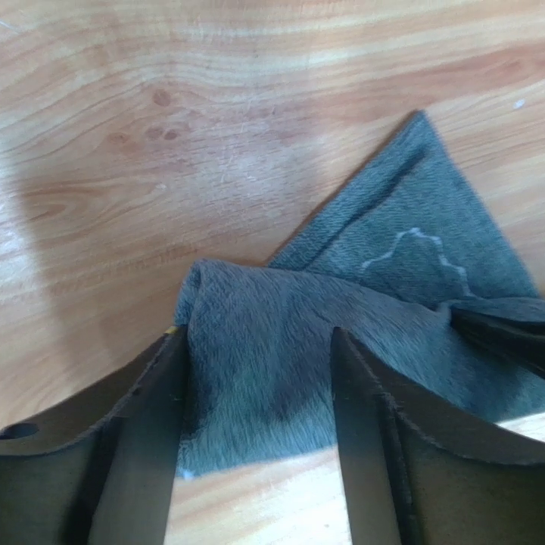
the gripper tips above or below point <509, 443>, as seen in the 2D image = above
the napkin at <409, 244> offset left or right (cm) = 5.9 right
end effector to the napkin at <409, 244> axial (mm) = 56
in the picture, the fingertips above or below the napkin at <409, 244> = below
